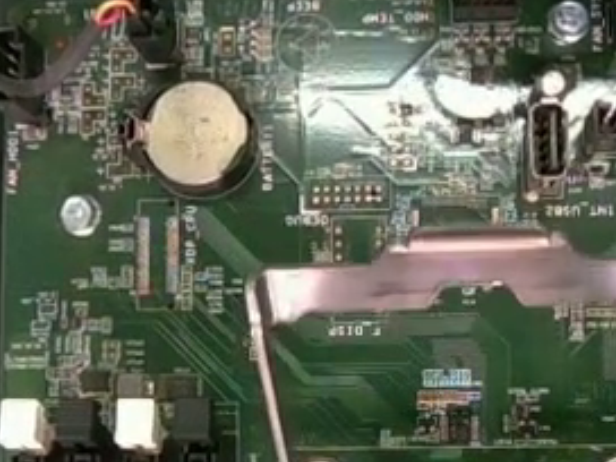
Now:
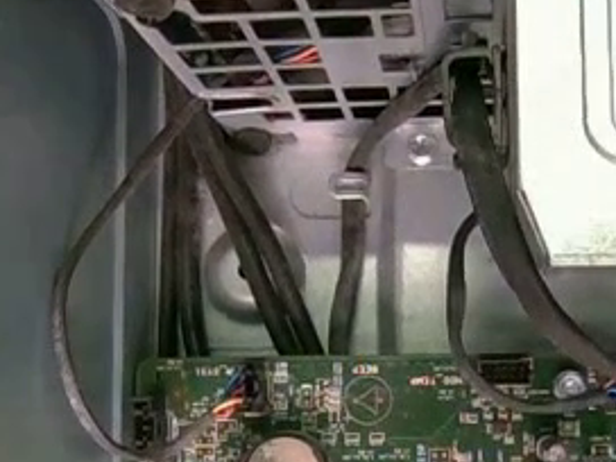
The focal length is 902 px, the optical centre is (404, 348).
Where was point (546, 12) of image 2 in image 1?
out of view
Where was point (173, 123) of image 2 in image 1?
out of view
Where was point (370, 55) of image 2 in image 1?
out of view
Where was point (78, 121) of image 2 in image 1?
out of view
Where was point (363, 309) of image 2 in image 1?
out of view
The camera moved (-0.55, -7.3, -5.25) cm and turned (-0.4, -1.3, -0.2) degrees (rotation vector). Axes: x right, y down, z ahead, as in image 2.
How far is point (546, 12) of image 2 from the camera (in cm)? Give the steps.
Match in image 1: out of view, so can't triangulate
Depth ≈ 14.6 cm
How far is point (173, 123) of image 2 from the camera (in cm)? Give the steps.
Match in image 1: out of view, so can't triangulate
Depth ≈ 21.7 cm
